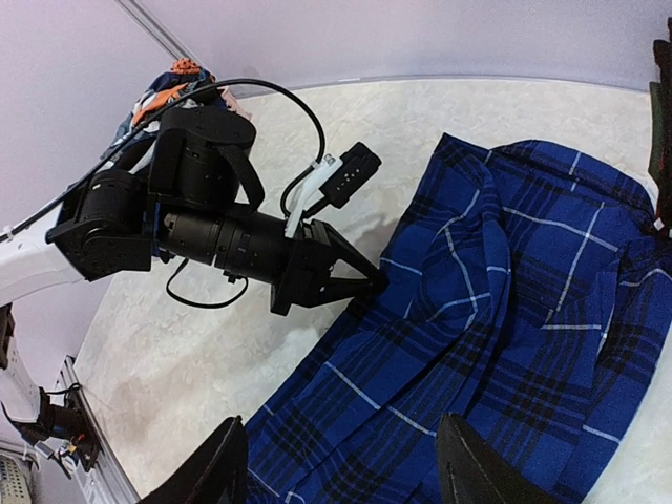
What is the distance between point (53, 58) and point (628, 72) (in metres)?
0.939

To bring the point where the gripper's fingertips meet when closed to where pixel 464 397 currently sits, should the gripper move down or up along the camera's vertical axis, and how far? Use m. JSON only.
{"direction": "down", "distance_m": 0.044}

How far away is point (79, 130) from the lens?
57.4 centimetres

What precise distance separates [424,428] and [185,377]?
0.335 metres

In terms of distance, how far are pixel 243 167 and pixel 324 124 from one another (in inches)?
12.61

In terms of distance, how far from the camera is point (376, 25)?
435mm

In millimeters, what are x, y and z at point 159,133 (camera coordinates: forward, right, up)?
(207, -118, 77)

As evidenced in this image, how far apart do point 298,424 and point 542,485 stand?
180mm

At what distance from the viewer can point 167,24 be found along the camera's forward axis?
2.010ft

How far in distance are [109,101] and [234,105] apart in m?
0.297

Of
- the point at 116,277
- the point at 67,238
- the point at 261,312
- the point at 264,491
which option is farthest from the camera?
the point at 116,277

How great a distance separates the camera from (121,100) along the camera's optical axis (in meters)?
0.630

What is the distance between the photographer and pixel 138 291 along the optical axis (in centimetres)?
58.0

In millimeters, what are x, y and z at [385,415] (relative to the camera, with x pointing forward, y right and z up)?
(226, 33, -112)

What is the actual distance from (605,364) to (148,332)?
580 mm

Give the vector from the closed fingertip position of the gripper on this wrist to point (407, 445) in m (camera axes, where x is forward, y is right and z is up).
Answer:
(0.115, 0.045, -0.075)

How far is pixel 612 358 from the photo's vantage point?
0.613 ft

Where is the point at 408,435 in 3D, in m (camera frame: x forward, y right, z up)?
(0.210, 0.046, -0.120)

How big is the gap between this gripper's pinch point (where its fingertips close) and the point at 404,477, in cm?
15.8

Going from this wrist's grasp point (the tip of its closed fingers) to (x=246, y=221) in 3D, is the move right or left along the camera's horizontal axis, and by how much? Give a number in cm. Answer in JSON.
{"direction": "left", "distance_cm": 7.2}

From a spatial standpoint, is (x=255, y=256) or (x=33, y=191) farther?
(x=33, y=191)

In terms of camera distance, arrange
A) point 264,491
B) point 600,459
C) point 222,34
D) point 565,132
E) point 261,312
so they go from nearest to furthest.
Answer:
point 600,459 < point 264,491 < point 565,132 < point 261,312 < point 222,34

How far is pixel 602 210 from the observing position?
23.9 centimetres

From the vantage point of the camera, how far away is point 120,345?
1.751ft

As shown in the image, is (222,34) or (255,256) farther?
(222,34)

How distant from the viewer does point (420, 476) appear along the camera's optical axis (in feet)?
0.675

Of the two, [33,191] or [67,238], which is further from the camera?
[33,191]
